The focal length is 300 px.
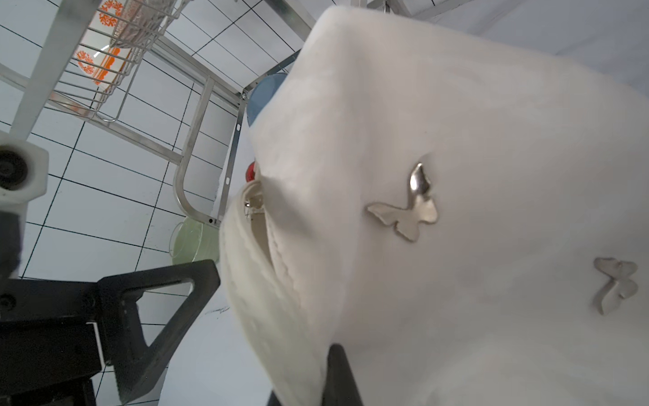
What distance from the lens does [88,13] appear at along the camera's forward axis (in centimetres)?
13.8

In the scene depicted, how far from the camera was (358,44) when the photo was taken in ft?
0.34

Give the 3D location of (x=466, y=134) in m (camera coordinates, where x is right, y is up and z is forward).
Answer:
(0.058, 0.027, 0.126)

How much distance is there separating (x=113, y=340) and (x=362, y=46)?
16.8 cm

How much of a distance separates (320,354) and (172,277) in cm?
11.1

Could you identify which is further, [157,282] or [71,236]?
[71,236]

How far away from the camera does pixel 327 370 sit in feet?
0.26

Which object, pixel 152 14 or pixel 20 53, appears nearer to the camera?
pixel 152 14

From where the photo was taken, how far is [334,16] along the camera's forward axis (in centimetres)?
10.2

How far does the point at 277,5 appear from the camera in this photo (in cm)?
19.7

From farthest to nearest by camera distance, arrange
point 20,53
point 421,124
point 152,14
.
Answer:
point 20,53 > point 152,14 > point 421,124

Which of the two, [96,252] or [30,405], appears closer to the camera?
[30,405]

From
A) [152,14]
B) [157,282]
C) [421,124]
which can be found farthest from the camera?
[152,14]

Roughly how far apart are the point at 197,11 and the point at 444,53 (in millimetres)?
577

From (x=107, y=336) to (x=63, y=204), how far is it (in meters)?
0.53

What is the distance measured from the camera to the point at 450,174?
0.433 feet

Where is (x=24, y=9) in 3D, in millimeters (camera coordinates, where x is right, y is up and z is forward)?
(-517, 310, 485)

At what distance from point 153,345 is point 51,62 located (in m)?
0.17

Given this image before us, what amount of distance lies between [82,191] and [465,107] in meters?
0.66

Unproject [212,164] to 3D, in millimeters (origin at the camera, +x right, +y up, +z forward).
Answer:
(-284, 90, 746)

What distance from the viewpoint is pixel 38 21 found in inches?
19.60

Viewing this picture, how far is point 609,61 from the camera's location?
275mm

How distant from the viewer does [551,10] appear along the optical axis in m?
0.32
